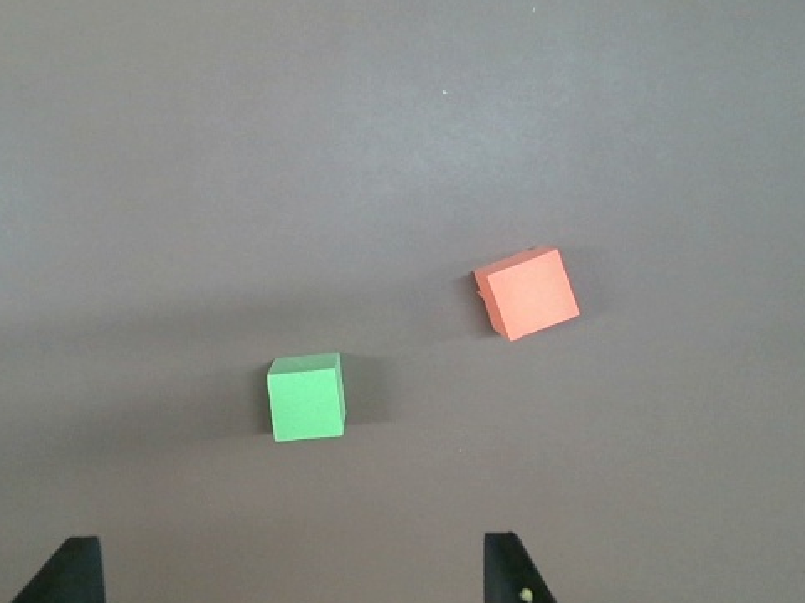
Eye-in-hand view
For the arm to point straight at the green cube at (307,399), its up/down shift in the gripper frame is 6.2 centimeters down.
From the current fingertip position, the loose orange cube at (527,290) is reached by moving 16.9 centimeters to the right, 3.1 centimeters up and 37.1 centimeters forward.
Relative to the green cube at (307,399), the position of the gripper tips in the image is lower.
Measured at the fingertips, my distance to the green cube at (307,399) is 38.6 centimeters.
